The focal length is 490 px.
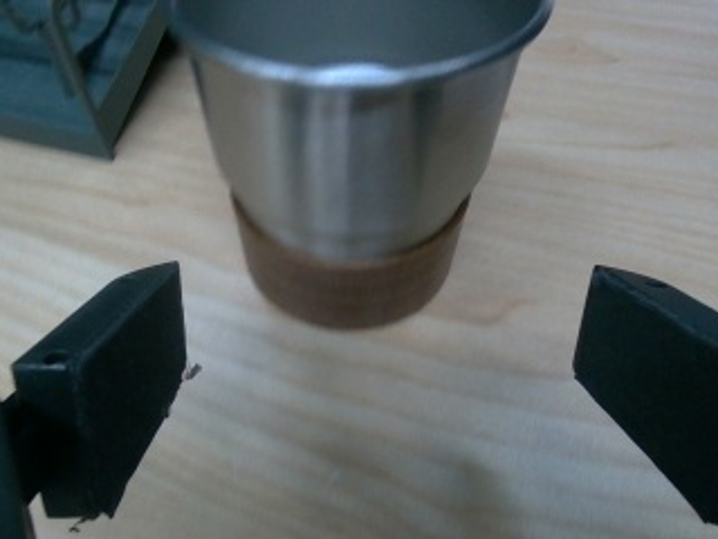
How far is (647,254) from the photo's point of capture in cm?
16.7

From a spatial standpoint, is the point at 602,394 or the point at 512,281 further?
the point at 512,281

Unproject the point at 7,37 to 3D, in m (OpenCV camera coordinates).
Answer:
(-0.144, -0.095, 0.191)

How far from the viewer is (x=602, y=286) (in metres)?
0.085

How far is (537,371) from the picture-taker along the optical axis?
0.139 meters

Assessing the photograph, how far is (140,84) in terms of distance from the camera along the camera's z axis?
0.657ft

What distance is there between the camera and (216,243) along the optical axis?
0.164 m

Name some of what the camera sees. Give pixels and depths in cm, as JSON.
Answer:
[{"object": "cup", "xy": [355, 158], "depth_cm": 9.2}]

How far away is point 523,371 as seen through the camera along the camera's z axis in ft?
0.457

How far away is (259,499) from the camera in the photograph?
0.380 ft

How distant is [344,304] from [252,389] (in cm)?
3.5

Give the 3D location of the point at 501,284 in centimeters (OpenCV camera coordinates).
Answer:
(4.5, 0.5, 15.8)

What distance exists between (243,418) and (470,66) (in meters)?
0.100

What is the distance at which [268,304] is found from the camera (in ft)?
0.492

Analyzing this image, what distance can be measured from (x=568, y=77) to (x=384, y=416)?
18.7 cm

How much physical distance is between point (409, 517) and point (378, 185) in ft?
0.254

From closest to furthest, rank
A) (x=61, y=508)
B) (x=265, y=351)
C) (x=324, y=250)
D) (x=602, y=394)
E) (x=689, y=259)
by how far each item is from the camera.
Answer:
(x=61, y=508) → (x=602, y=394) → (x=324, y=250) → (x=265, y=351) → (x=689, y=259)

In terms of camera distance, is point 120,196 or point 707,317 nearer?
point 707,317
